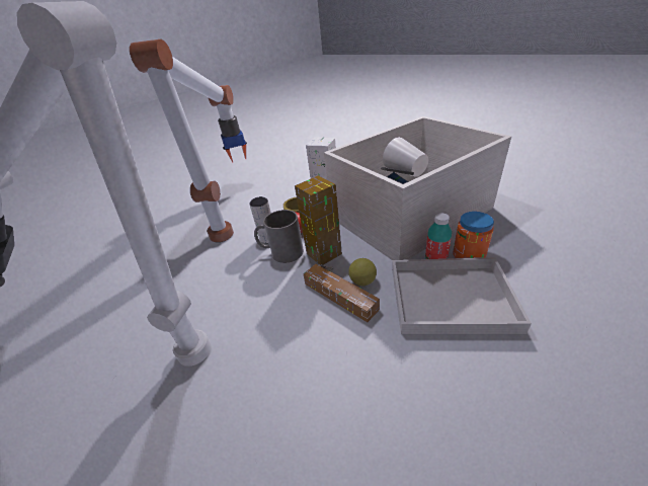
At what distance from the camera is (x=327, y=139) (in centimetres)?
97.6

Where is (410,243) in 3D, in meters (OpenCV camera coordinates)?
(0.217, 0.001, 0.789)

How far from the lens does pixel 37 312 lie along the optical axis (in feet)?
2.650

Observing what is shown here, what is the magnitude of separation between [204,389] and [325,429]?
9.58 inches

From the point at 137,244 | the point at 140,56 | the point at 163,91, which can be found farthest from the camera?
the point at 163,91

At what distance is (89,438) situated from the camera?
1.780 ft

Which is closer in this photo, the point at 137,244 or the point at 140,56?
the point at 137,244

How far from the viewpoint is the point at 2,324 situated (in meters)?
0.786

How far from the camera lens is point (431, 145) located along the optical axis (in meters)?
1.044

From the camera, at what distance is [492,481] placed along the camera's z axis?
0.439 metres

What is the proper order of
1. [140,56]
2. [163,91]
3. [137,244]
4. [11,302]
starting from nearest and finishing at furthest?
[137,244], [140,56], [163,91], [11,302]

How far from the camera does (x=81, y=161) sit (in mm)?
1724

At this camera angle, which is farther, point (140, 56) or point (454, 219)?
point (454, 219)

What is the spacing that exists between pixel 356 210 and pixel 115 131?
60.2cm

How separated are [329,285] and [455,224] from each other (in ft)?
1.348

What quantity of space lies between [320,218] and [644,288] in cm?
71.3

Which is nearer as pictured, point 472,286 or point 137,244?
point 137,244

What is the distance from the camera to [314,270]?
2.516 ft

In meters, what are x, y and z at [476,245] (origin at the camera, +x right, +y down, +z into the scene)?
(0.356, 0.006, 0.736)

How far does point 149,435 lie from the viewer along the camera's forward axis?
536 millimetres

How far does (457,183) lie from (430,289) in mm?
274

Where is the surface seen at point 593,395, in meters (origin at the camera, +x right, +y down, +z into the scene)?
(0.440, 0.248, 0.513)

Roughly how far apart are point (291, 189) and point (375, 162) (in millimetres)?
356
